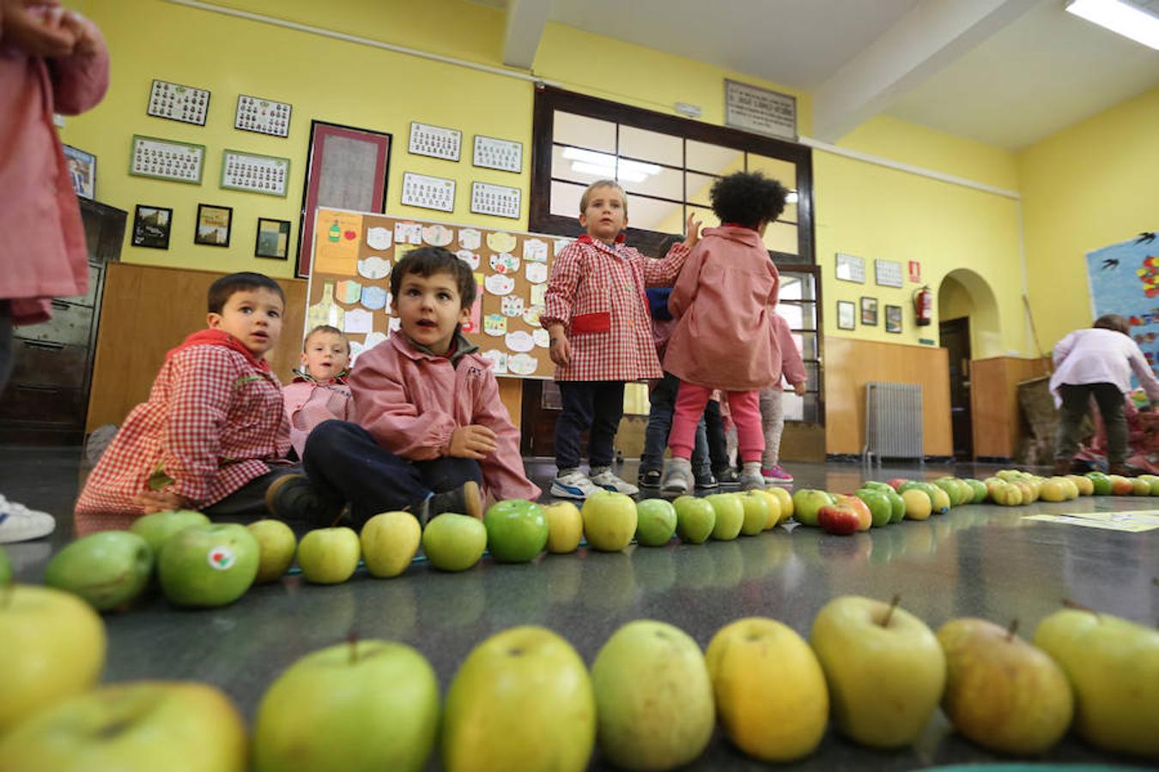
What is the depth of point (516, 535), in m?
1.201
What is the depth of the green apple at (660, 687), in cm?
48.7
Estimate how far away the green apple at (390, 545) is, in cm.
107.6
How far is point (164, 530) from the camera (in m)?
0.942
